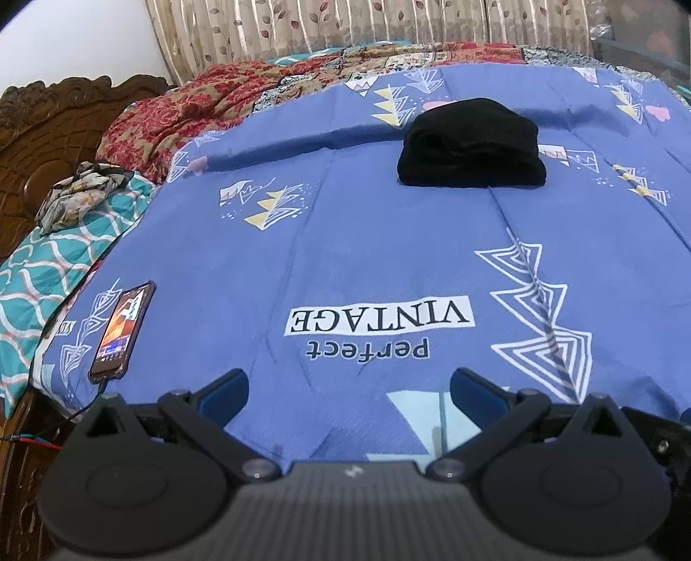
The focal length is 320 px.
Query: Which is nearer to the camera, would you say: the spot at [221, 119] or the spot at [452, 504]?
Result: The spot at [452, 504].
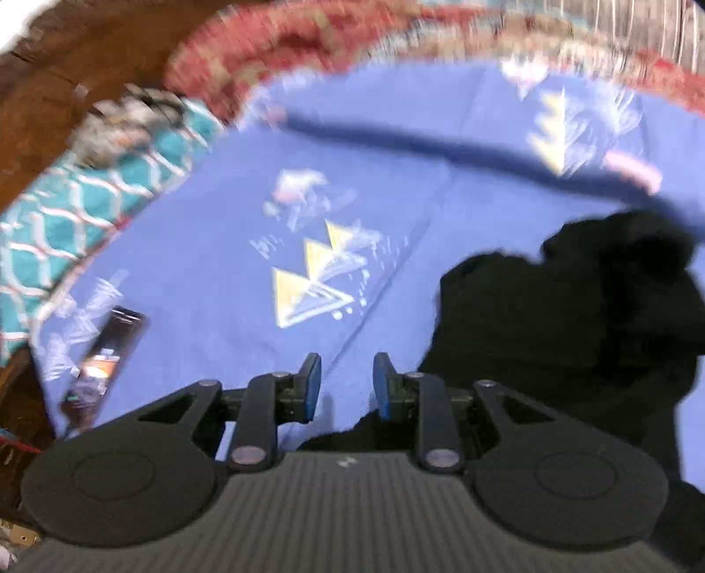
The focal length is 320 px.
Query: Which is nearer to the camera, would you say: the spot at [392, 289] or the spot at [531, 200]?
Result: The spot at [392, 289].
